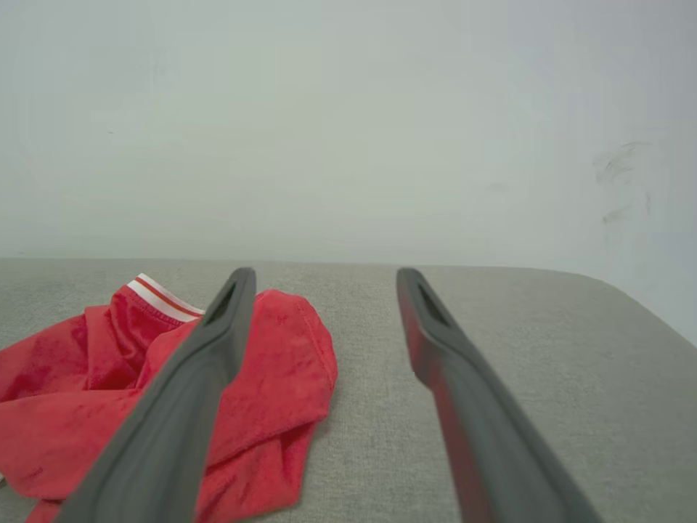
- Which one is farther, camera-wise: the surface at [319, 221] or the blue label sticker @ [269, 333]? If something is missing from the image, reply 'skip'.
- skip
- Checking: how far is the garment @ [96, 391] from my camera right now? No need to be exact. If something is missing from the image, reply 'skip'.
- roughly 0.20 metres
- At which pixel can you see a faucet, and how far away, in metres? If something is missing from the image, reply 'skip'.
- skip
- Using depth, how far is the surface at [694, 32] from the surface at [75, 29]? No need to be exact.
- roughly 0.91 metres
